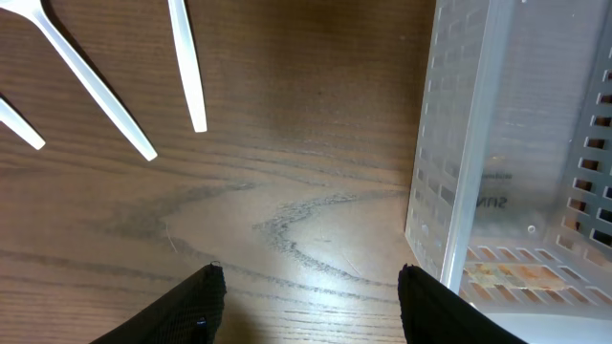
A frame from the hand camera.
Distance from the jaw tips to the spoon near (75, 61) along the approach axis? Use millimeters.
About 128 mm.
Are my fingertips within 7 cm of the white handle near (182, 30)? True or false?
False.
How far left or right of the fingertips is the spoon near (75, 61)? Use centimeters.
14.3 cm to the left.
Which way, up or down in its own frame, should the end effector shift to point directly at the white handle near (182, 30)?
Up.
